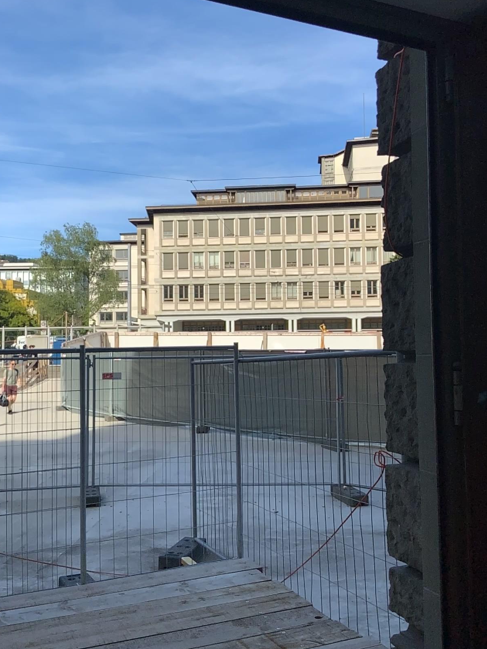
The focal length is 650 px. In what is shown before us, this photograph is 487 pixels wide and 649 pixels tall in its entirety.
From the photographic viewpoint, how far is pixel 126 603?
4363mm

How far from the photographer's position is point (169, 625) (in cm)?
399

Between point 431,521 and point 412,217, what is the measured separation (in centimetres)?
126

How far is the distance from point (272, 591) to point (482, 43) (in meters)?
3.66

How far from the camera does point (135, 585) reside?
485 centimetres

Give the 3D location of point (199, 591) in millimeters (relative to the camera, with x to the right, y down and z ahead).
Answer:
(-309, 1887, 4599)

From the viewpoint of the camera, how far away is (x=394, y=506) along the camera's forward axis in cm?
321

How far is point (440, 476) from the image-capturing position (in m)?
2.41

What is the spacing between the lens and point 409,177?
2.88m

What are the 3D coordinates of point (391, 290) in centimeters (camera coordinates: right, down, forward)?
(73, -17, 322)

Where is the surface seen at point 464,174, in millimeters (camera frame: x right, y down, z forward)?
(808, -547, 2369)

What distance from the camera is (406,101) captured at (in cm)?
291

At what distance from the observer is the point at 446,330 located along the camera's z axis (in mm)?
2419

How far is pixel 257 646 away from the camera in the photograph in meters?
3.70

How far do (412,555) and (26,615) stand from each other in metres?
2.57
